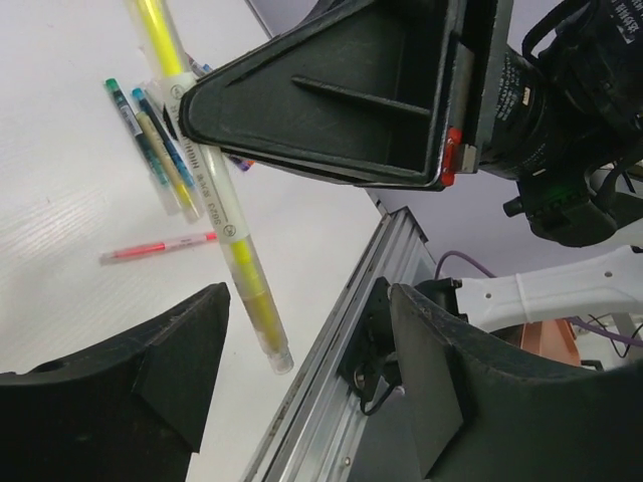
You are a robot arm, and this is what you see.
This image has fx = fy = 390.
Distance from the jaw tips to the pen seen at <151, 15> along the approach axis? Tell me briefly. 0.022 metres ahead.
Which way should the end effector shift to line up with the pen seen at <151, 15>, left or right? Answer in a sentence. For the pen seen at <151, 15>, it's left.
